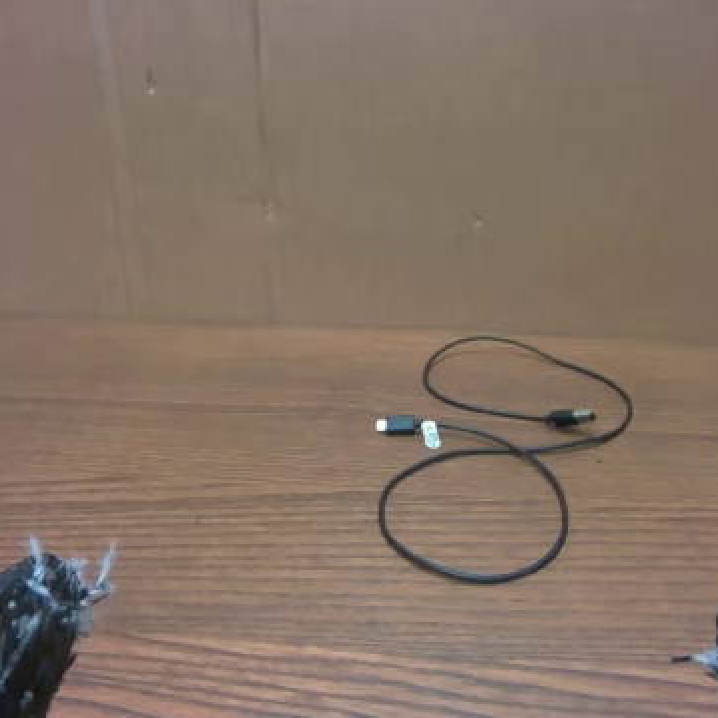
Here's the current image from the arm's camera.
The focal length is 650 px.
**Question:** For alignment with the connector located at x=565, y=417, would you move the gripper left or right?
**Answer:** The answer is right.

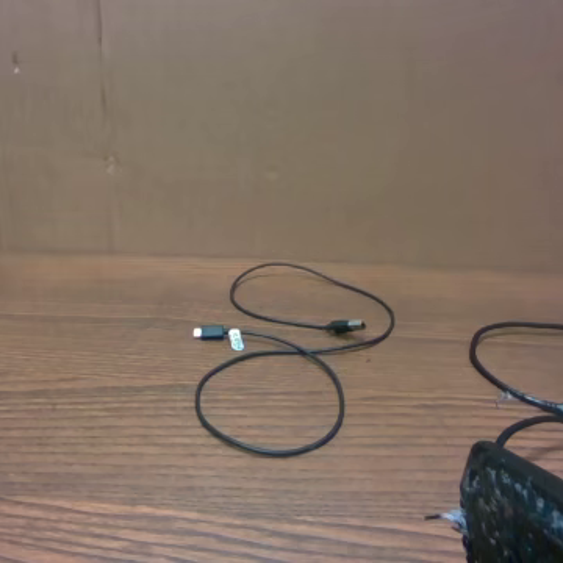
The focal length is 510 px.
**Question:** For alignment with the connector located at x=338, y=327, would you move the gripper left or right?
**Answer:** The answer is right.

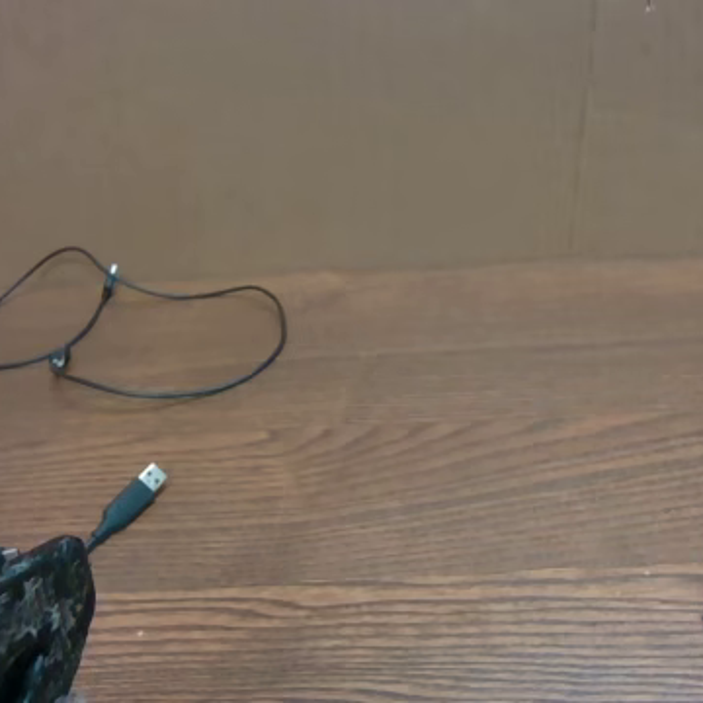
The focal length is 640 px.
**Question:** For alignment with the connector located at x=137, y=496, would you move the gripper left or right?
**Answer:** The answer is left.

